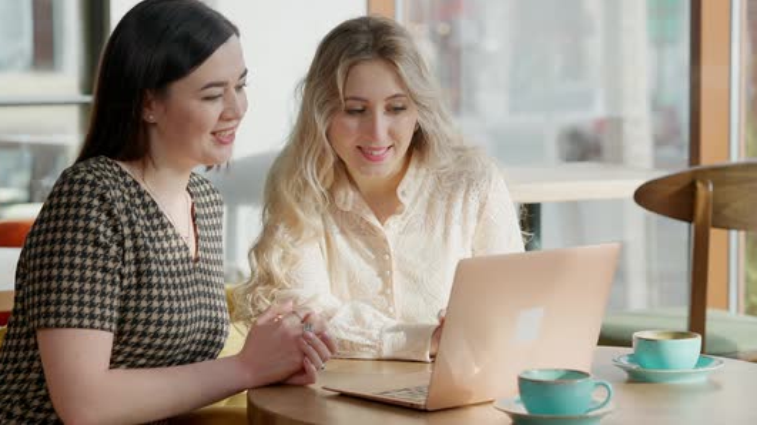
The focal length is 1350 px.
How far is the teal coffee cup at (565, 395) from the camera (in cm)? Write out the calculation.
Edges: (518, 392), (612, 392)
True size ≈ 10.8 cm
Size in the image = 612 - 518 = 94 px
Depth = focal length * true size / size in the image = 1350 * 10.8 / 94 = 155.1 cm
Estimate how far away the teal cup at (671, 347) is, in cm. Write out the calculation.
Edges: (632, 349), (701, 349)
True size ≈ 9.6 cm
Size in the image = 701 - 632 = 69 px
Depth = focal length * true size / size in the image = 1350 * 9.6 / 69 = 187.8 cm
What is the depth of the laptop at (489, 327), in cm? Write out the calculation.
Edges: (323, 387), (593, 353)
True size ≈ 34.0 cm
Size in the image = sqrt((593 - 323)^2 + (387 - 353)^2) = 272 px
Depth = focal length * true size / size in the image = 1350 * 34.0 / 272 = 168.8 cm
